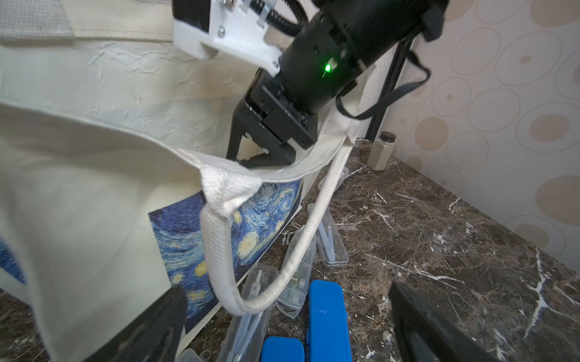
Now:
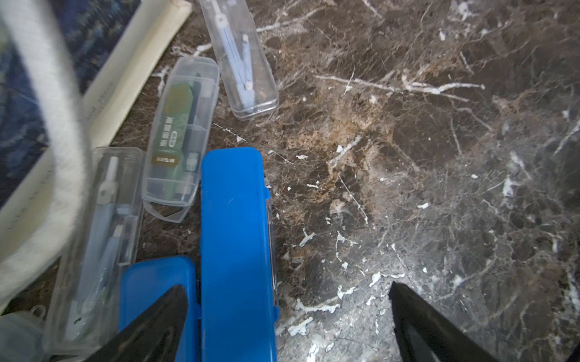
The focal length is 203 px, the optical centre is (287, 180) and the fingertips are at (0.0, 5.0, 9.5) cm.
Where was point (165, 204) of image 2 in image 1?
[285, 305]
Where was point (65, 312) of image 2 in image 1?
[225, 358]
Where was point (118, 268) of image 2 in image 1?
[260, 337]
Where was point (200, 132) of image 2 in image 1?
[307, 268]
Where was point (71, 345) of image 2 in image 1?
out of view
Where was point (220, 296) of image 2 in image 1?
out of view
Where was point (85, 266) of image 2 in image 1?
[238, 332]
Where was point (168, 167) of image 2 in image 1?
[292, 283]
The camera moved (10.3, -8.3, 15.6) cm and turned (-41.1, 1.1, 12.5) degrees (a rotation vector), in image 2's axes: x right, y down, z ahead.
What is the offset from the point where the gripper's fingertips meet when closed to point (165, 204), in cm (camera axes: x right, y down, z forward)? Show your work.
In image 1: (285, 305)
Lens distortion: small
With the camera's turn undone = (285, 305) rotated by (41.1, -1.1, -12.5) degrees = (290, 145)
Parallax in x = 290 - 165 = 125 px
Pixels from centre = 290 - 287 = 3 px
Depth = (focal length * move right - pixels from centre * move ahead) / parallax = (203 * 10.3 - 3 * 15.6) / 125 = (2090.9 - 46.8) / 125 = 2044.1 / 125 = 16.4 cm
Right of the camera = (x - centre x) * depth / focal length = (165 - 287) * 16.4 / 203 = -9.9 cm
Down from the camera = (y - centre y) * depth / focal length = (204 - 180) * 16.4 / 203 = 1.9 cm
From the fingertips = (right, down, depth) - fingertips = (-9.9, 1.9, 16.4) - (0.0, 5.0, 9.5) = (-9.9, -3.1, 6.9) cm
Between the fingers? no
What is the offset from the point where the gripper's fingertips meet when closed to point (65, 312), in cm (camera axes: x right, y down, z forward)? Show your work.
In image 1: (225, 358)
Lens distortion: small
With the camera's turn undone = (225, 358) rotated by (41.1, -1.1, -12.5) degrees = (253, 188)
Parallax in x = 253 - 65 = 188 px
Pixels from centre = 253 - 287 = -34 px
Depth = (focal length * move right - pixels from centre * move ahead) / parallax = (203 * 10.3 - (-34) * 15.6) / 188 = (2090.9 - (-530.4)) / 188 = 2621.3 / 188 = 13.9 cm
Right of the camera: about -15.3 cm
Down from the camera: about 8.5 cm
From the fingertips = (right, down, depth) - fingertips = (-15.3, 8.5, 13.9) - (0.0, 5.0, 9.5) = (-15.3, 3.5, 4.4) cm
Between the fingers? no
